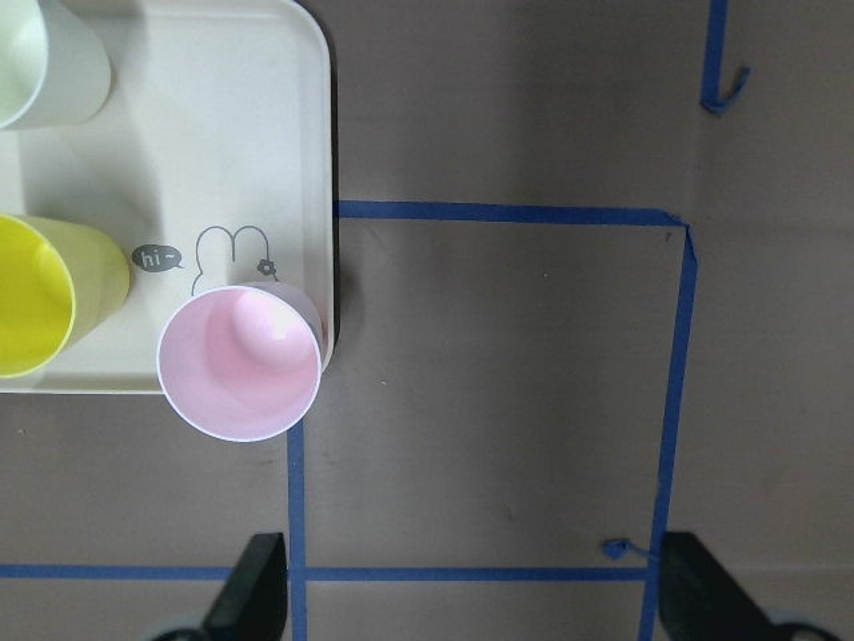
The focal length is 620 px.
1. After a 7.6 centimetres push forward along its pointing axis, is the end effector still shy of the yellow cup at (40, 306)? Return a boolean.
true
2. Give me the side offset to the yellow cup at (40, 306), measured from the fingertips. Report lengths in centimeters. A rough figure will do. Reply in plain English.
From here, 23 centimetres to the left.
3. How far left/right must the TCP travel to sit in line with the pink IKEA cup at (238, 350)? Report lengths in centimeters. A rough figure will do. Reply in plain English.
From here, 13 centimetres to the left.
4. How far forward until the jaws are level with the pink IKEA cup at (238, 350)? Report lengths in centimeters. A rough figure will do. Reply in plain English.
Around 21 centimetres to go.
